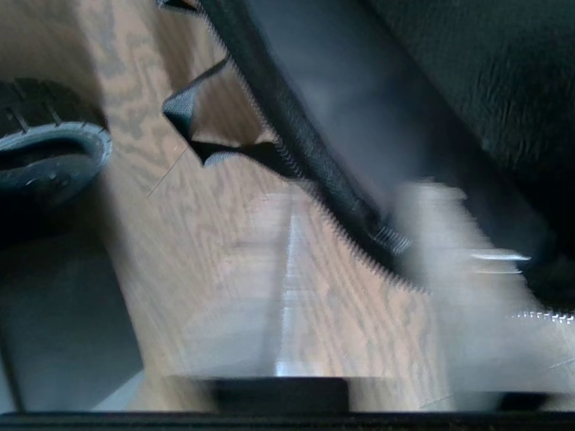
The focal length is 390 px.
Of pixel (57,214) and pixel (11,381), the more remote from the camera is pixel (57,214).
